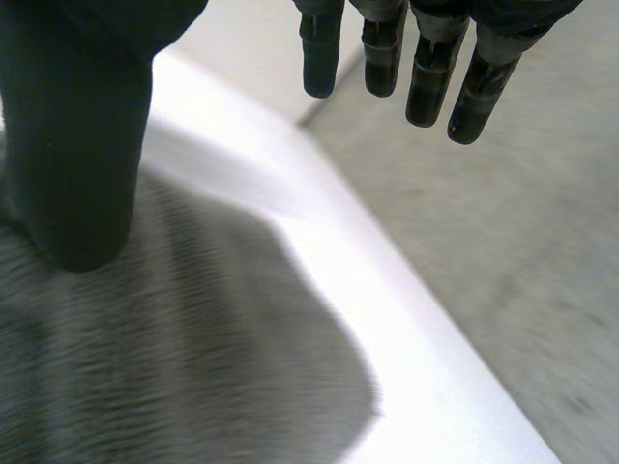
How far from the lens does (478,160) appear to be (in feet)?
2.230

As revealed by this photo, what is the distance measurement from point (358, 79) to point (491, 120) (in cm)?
33.3

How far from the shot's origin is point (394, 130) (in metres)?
0.800

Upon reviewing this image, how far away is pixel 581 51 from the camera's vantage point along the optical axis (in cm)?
60.9

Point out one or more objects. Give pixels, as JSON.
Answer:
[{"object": "towel", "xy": [165, 367]}]

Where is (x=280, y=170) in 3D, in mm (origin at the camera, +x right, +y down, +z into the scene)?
(-39, -90, 591)

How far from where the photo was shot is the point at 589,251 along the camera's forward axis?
556 millimetres

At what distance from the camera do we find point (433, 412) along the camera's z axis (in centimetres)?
36.9

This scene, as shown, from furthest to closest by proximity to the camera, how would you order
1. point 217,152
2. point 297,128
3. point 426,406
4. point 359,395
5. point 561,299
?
point 297,128, point 561,299, point 217,152, point 426,406, point 359,395

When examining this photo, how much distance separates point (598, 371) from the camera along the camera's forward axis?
0.525 metres

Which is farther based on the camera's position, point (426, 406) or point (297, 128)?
point (297, 128)

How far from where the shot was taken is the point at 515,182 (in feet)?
2.085

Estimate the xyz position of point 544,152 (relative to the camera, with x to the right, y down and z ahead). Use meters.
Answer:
(0.388, -0.125, 0.616)

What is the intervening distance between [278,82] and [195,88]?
10.74 inches

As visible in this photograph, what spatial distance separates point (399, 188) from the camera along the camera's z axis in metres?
0.767

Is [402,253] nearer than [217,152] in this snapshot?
No

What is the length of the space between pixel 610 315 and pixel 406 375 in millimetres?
353

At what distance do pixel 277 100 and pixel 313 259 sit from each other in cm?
54.6
